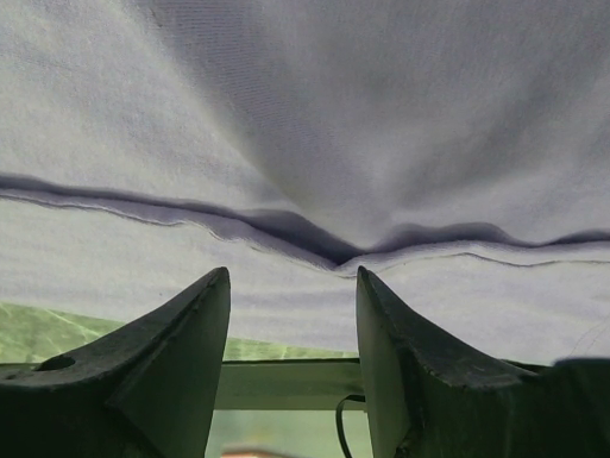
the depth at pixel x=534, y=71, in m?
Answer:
0.110 m
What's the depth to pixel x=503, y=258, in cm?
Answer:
17.8 cm
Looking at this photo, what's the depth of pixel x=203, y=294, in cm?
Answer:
11.8 cm
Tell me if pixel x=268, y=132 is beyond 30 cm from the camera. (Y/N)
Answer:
N
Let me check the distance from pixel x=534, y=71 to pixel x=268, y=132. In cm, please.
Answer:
7.1 cm
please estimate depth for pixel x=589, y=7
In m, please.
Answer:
0.097 m
